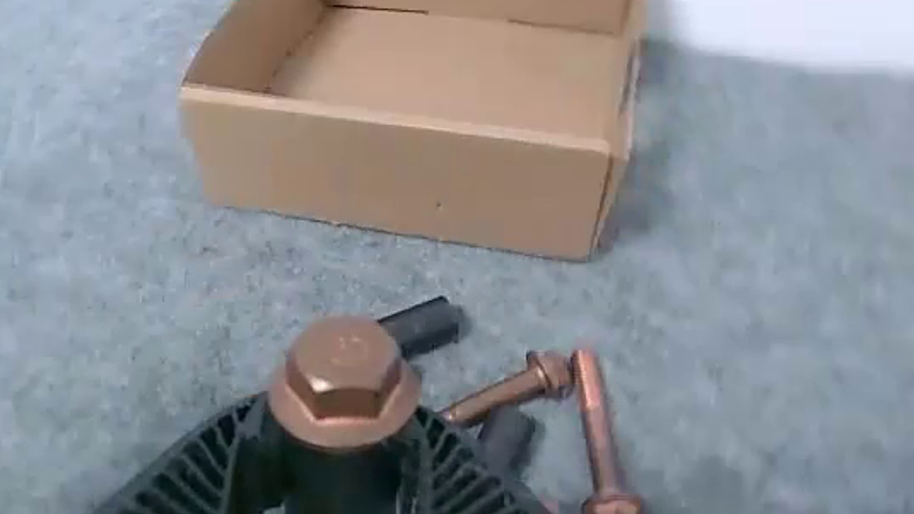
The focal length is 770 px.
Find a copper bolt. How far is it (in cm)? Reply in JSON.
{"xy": [547, 376], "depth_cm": 29.4}
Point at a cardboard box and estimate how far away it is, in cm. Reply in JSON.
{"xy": [422, 70], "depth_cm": 43.8}
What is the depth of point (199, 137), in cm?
34.3
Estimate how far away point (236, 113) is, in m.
0.326
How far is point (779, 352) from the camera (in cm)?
31.0
